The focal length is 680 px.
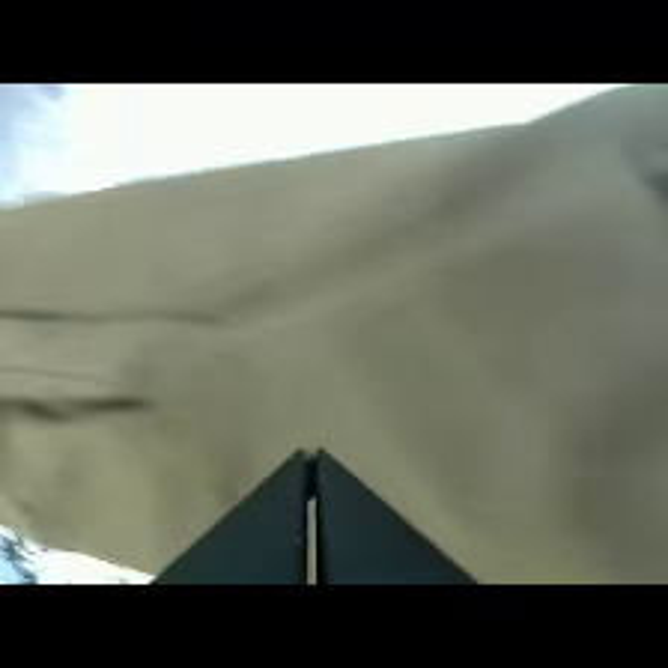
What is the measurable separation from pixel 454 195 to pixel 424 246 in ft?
0.069

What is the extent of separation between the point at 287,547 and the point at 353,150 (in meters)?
0.202

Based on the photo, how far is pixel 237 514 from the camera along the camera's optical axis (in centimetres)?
12.3

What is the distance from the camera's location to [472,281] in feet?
0.819

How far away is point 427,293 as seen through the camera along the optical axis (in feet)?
0.849

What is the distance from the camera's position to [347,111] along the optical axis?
0.275 meters

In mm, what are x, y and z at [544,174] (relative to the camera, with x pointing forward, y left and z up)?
(235, -87, 68)

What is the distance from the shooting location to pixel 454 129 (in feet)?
0.821

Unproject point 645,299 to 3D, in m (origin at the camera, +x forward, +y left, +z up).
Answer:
(0.221, -0.115, 0.023)

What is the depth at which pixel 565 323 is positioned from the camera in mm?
234

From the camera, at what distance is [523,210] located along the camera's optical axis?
238 millimetres

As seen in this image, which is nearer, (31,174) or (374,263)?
(374,263)

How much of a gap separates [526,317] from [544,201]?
0.040 metres

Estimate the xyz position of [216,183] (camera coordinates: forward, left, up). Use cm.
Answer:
(31.2, 3.4, 8.6)

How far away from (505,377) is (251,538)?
0.159m

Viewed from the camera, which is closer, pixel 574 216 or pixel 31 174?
pixel 574 216

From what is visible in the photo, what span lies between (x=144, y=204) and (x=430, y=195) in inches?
5.84

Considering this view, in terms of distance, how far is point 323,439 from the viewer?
0.279 metres

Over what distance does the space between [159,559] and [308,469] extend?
0.197 m

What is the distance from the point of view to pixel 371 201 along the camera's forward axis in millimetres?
269
